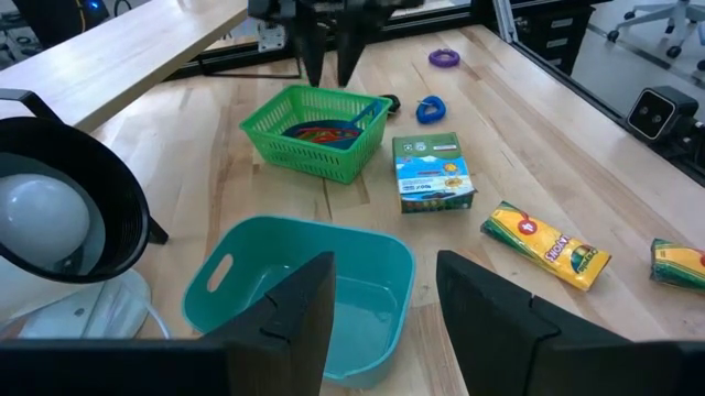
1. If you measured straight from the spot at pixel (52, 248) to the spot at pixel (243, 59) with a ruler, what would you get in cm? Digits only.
56
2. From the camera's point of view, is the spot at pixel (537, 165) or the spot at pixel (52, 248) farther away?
spot at pixel (537, 165)
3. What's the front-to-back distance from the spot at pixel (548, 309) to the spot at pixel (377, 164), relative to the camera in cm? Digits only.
36
